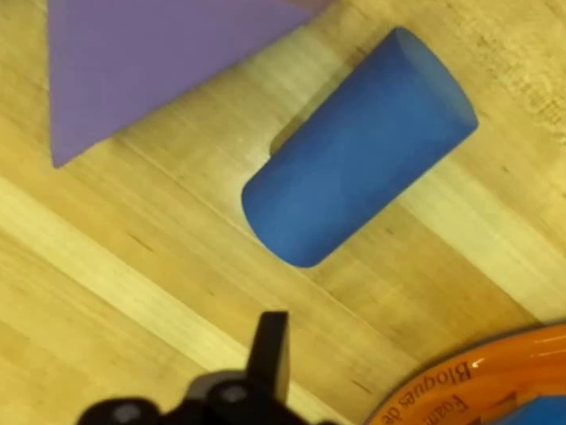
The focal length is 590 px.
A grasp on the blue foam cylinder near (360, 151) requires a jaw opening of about 3.8 centimetres.
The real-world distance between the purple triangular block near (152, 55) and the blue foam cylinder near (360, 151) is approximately 6.6 centimetres.
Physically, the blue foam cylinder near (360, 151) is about 8.1 centimetres in length.
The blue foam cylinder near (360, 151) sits 17.6 centimetres from the camera.
